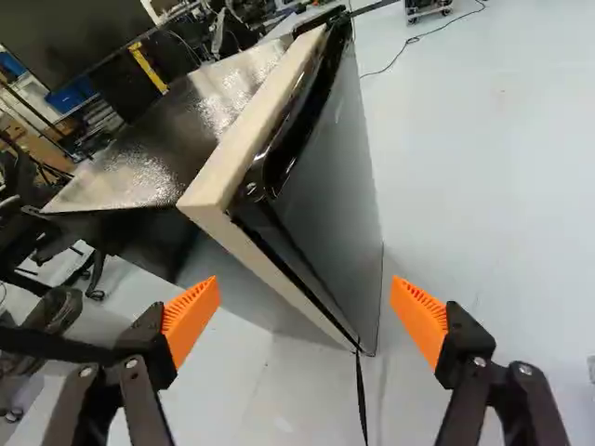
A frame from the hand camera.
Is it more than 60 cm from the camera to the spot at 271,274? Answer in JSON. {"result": false}
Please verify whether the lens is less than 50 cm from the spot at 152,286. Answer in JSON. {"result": false}
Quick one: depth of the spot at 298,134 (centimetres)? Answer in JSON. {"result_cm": 22.5}
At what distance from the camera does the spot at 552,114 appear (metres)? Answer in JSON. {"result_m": 1.088}
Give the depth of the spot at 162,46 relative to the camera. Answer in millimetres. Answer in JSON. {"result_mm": 3268}
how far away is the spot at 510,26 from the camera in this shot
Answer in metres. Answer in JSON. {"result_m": 1.707}
